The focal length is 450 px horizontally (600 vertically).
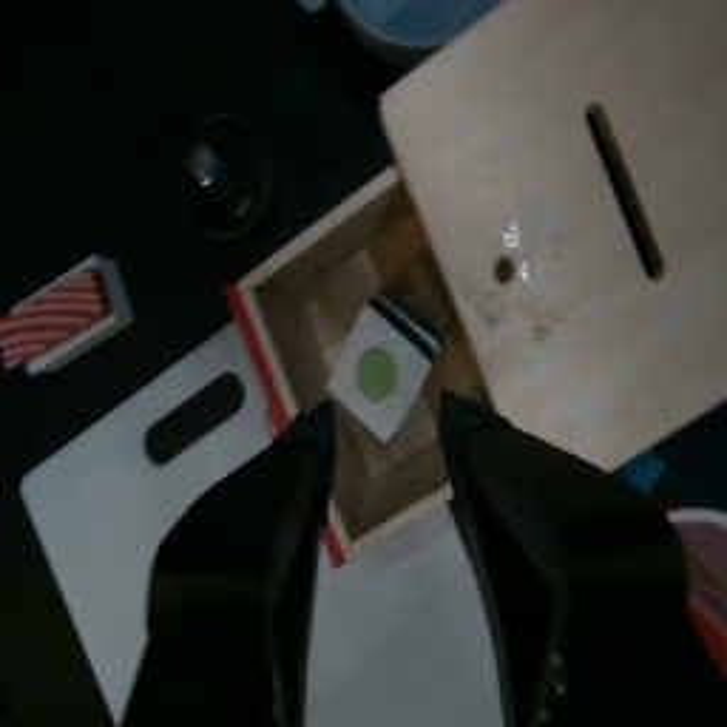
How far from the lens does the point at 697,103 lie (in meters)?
0.189

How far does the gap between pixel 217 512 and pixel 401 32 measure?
0.293 m

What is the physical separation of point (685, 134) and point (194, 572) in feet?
0.744

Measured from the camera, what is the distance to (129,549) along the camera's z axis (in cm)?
33.6

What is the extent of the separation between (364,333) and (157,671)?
0.154 metres

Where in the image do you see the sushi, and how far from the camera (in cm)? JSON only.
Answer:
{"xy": [379, 367], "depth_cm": 21.2}

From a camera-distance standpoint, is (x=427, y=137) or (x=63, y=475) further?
(x=63, y=475)

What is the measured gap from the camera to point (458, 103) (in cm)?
19.9

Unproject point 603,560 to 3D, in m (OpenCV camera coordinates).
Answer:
(0.038, 0.024, 0.071)

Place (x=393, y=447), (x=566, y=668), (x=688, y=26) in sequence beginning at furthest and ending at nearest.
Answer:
1. (x=393, y=447)
2. (x=688, y=26)
3. (x=566, y=668)

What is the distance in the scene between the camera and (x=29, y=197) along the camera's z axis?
0.336 meters

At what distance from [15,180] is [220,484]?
364 mm

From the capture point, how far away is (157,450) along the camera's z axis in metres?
0.331

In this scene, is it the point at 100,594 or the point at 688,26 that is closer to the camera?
the point at 688,26

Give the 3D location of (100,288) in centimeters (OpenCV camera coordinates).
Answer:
(-18.8, -4.0, 31.2)

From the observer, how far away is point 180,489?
329 mm

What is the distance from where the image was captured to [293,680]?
3.83 inches

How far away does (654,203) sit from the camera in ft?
0.630

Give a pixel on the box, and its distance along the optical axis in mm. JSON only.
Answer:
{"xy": [540, 257], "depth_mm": 198}
